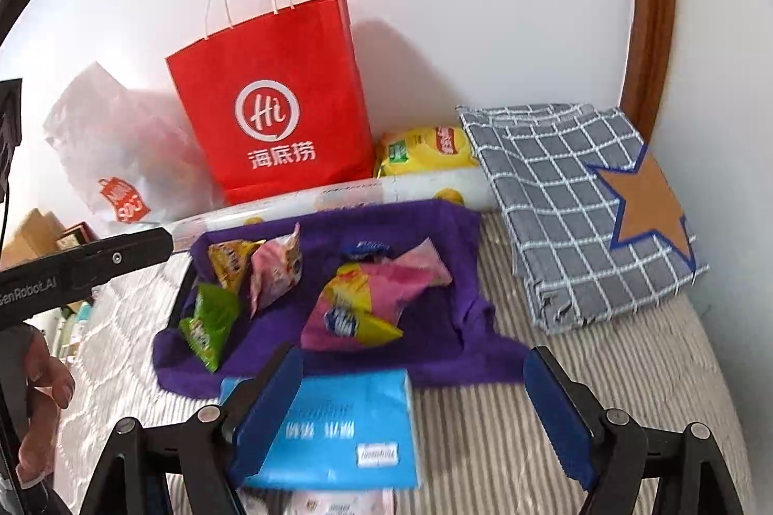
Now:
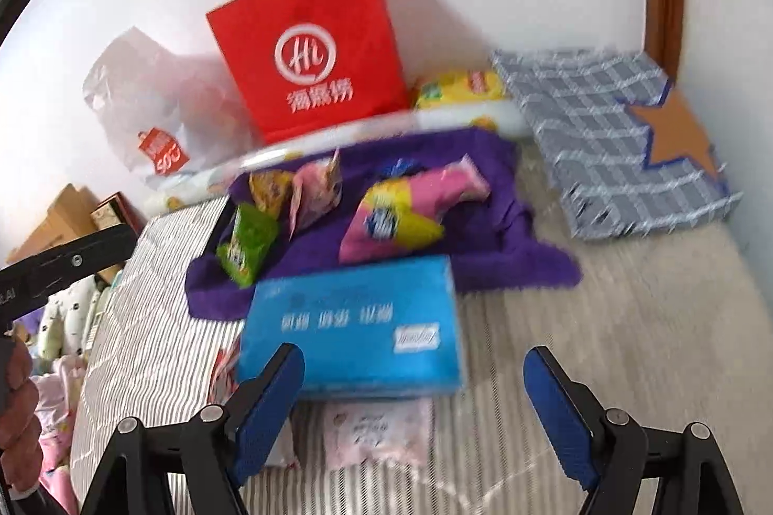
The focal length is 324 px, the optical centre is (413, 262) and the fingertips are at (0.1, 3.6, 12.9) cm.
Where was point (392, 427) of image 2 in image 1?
out of view
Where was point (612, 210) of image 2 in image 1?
[575, 303]
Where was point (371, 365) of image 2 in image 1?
[337, 474]
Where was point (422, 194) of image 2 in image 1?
[382, 294]
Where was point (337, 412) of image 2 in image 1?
[308, 498]
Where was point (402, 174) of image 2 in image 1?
[363, 258]
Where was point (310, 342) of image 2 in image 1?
[280, 448]
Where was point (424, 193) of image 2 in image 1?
[384, 294]
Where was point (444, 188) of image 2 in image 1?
[405, 281]
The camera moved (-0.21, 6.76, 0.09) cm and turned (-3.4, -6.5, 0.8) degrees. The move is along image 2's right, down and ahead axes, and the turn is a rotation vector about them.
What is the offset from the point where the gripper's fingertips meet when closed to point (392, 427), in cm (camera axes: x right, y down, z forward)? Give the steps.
Same point in image 1: out of view, so can't triangulate
Depth ≈ 19.4 cm
Right of the camera ≈ -1.4 cm
Down from the camera ≈ 10.9 cm
From the fingertips = (right, down, depth) - fingertips = (-1.4, 10.9, 19.4) - (0.1, 3.6, 12.9) = (-1.5, 7.3, 6.5) cm
Between the fingers? no
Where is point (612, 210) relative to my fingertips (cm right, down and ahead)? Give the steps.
Same point in image 1: (575, 303)
Lens distortion: too large to triangulate
Depth ≈ 25.2 cm
Right of the camera ≈ 18.2 cm
Down from the camera ≈ -4.8 cm
From the fingertips = (right, down, depth) - fingertips = (18.2, -4.8, 25.2) - (0.1, 3.6, 12.9) = (18.1, -8.4, 12.3) cm
Between the fingers? no
